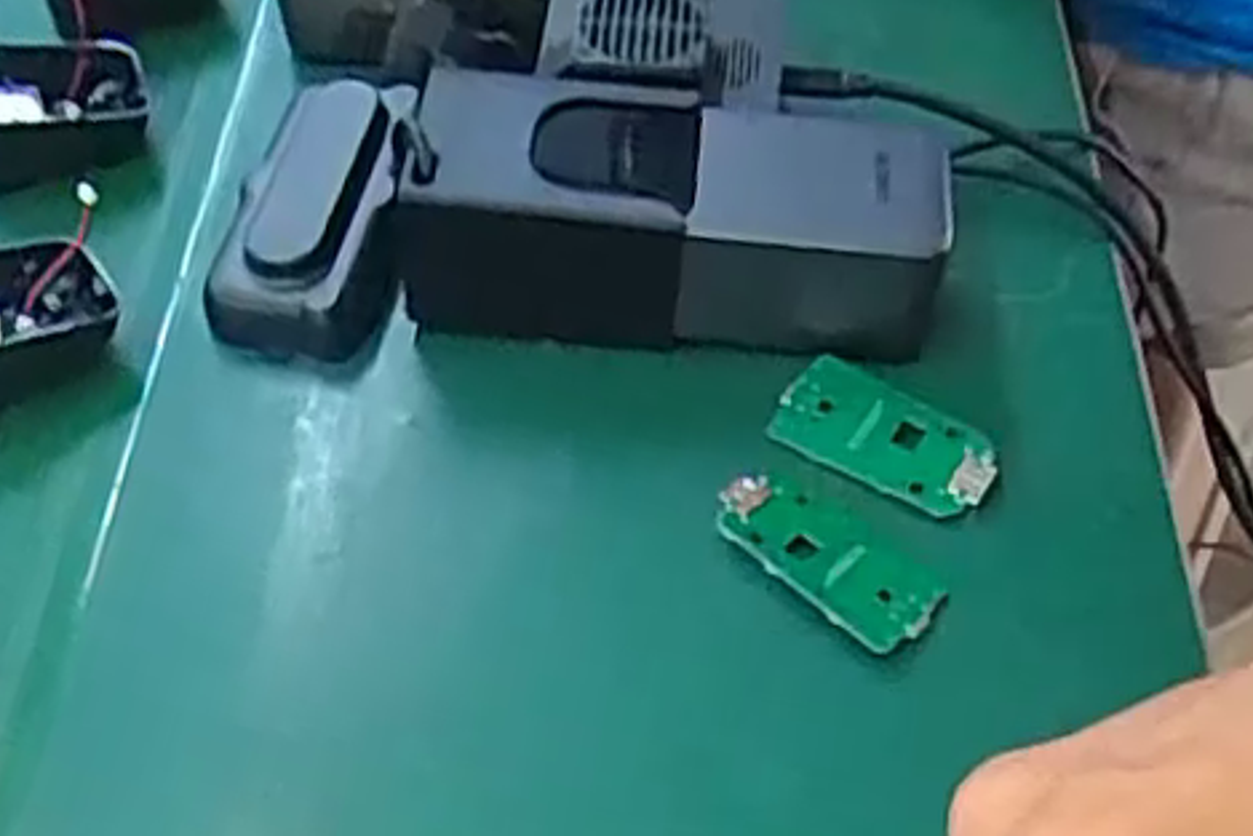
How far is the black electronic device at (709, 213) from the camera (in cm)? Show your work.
Endpoints: (397, 196), (952, 248)
Real span ≈ 16.6 cm
Apparent span = √((952 - 397)² + (248 - 196)²) = 557 px
Focal length ≈ 1510 px
Distance from the camera = focal length · real span / apparent span = 1510 · 16.6 / 557 = 45.0 cm
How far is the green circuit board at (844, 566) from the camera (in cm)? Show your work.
Endpoints: (727, 486), (924, 635)
Real span ≈ 6.7 cm
Apparent span = √((924 - 727)² + (635 - 486)²) = 247 px
Distance from the camera = focal length · real span / apparent span = 1510 · 6.7 / 247 = 41.0 cm
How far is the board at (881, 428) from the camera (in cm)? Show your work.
Endpoints: (785, 388), (992, 492)
Real span ≈ 6.6 cm
Apparent span = √((992 - 785)² + (492 - 388)²) = 232 px
Distance from the camera = focal length · real span / apparent span = 1510 · 6.6 / 232 = 43.0 cm
